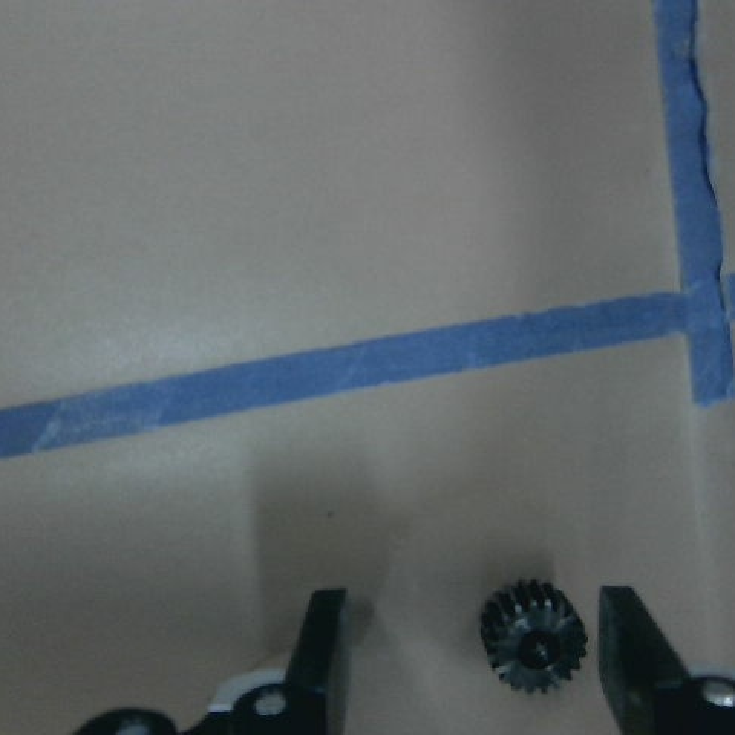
how wide the small black toothed bearing gear is?
2.1 cm
Looking at this photo, what's the depth of the small black toothed bearing gear?
15.2 cm
